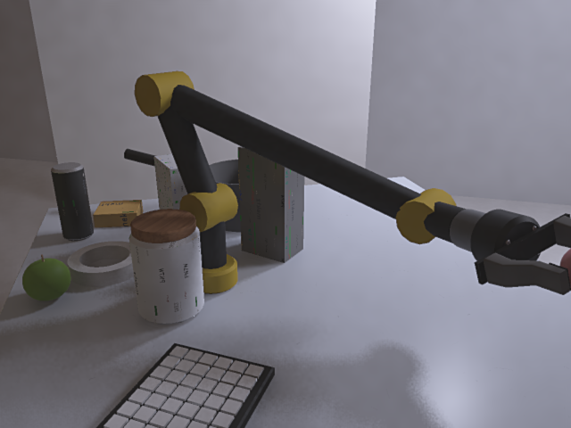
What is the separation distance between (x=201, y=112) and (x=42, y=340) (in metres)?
0.354

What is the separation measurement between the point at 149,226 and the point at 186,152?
122mm

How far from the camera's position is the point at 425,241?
23.96 inches

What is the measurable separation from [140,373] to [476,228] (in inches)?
15.86

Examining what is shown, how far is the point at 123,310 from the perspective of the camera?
0.684 m

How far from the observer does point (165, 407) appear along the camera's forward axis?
1.622ft

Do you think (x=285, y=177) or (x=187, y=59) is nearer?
(x=285, y=177)

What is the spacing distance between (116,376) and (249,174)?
0.365 m

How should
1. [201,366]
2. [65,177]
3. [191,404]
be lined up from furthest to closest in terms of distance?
[65,177] → [201,366] → [191,404]

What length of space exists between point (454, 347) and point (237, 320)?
27.8 centimetres

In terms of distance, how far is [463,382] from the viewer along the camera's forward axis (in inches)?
21.77

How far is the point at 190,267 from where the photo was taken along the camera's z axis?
0.635m

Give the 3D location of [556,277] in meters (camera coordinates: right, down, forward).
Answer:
(0.229, 0.054, 0.418)

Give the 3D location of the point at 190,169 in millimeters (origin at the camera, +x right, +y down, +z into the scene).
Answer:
(-131, -61, 682)

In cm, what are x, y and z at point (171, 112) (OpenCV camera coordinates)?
(-15.5, -13.8, 67.5)

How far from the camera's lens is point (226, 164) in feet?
3.394

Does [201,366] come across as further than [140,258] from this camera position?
No

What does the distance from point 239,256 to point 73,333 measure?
0.292m

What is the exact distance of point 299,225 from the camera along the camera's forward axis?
2.725 feet

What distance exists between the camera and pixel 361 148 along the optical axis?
1469 mm

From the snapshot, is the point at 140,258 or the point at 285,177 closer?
the point at 140,258

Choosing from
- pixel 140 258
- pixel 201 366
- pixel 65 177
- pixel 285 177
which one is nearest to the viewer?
pixel 201 366

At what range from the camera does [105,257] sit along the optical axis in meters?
0.826
